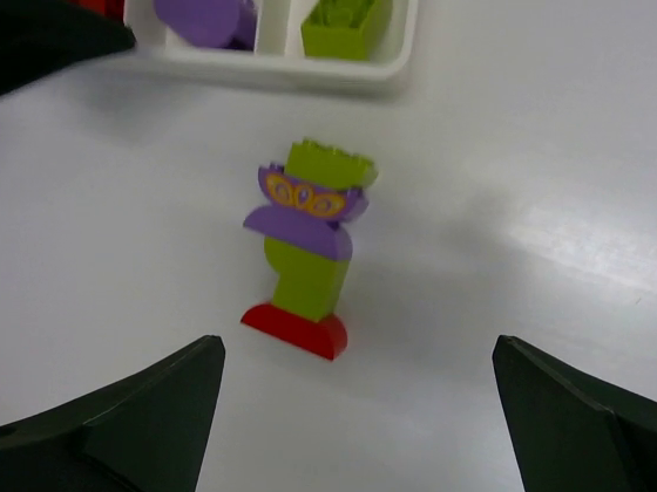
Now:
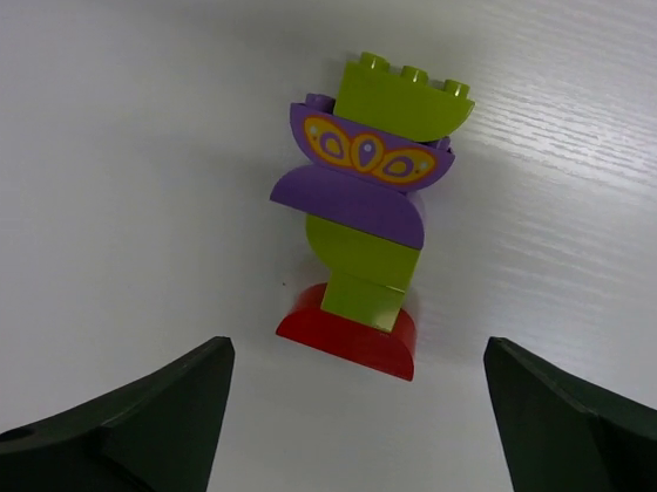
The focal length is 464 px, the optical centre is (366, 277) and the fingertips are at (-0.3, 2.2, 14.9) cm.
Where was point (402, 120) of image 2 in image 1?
[325, 176]
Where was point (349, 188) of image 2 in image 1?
[292, 219]
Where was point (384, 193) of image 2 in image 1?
[314, 222]
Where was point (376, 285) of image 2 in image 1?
[308, 286]
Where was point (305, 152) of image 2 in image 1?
[266, 197]
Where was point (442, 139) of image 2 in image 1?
[351, 190]
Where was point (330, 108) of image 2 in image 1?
[281, 170]
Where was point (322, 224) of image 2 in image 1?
[274, 243]
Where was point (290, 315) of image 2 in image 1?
[251, 309]
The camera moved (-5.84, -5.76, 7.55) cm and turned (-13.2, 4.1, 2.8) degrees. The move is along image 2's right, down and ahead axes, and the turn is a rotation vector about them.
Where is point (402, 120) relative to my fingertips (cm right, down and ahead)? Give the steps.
Same point in image 1: (325, 176)
Lens distortion: small
With the camera's turn undone = (325, 176) rotated by (13.2, -4.1, -2.8) degrees = (278, 57)
Disparity in x = 278 − 402 = -124 px
Pixels from centre = 278 − 366 = -88 px
Depth = (focal length × move right − pixels from centre × move ahead) / disparity = (464 × (-5.84) − (-88) × 7.55) / (-124) = (-2709.76 − (-664.4)) / (-124) = -2045.36 / (-124) = 16.5 cm
Right of the camera = (x − centre x) × depth / focal length = (402 − 366) × 16.5 / 464 = 1.3 cm
Down from the camera = (y − centre y) × depth / focal length = (120 − 277) × 16.5 / 464 = -5.6 cm
From the fingertips = (right, down, depth) − fingertips = (1.3, -5.6, 16.5) − (-0.3, 2.2, 14.9) = (1.6, -7.8, 1.6) cm
Between the fingers? no
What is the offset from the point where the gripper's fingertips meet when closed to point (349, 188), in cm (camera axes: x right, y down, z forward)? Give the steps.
Same point in image 1: (292, 219)
Lens distortion: small
With the camera's turn undone = (292, 219) rotated by (13.2, -4.1, -2.8) degrees = (246, 108)
Disparity in x = 246 − 349 = -103 px
Pixels from centre = 246 − 366 = -120 px
Depth = (focal length × move right − pixels from centre × move ahead) / disparity = (464 × (-5.84) − (-120) × 7.55) / (-103) = (-2709.76 − (-906)) / (-103) = -1803.76 / (-103) = 17.5 cm
Right of the camera = (x − centre x) × depth / focal length = (349 − 366) × 17.5 / 464 = -0.6 cm
Down from the camera = (y − centre y) × depth / focal length = (188 − 277) × 17.5 / 464 = -3.4 cm
From the fingertips = (right, down, depth) − fingertips = (-0.6, -3.4, 17.5) − (-0.3, 2.2, 14.9) = (-0.3, -5.6, 2.6) cm
Between the fingers? no
